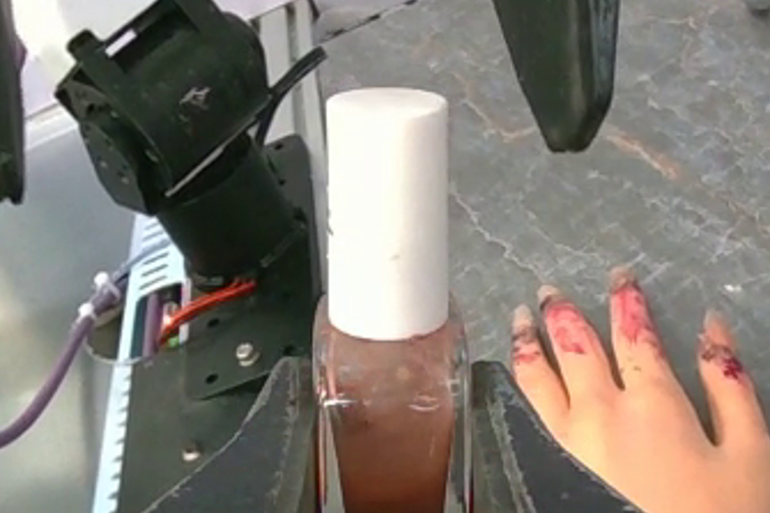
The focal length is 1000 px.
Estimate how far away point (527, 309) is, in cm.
43.1
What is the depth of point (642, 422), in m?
0.33
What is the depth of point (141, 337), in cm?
53.1
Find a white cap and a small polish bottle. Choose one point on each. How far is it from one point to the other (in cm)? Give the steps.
White cap: pixel (387, 270), depth: about 12.6 cm
Small polish bottle: pixel (387, 355), depth: about 12.7 cm
Offset in the image plane: about 1.1 cm
Depth offset = 12.7 - 12.6 = 0.1 cm
Total distance = sqrt(offset in the image plane^2 + depth offset^2) = sqrt(1.1^2 + 0.1^2) = 1.1 cm
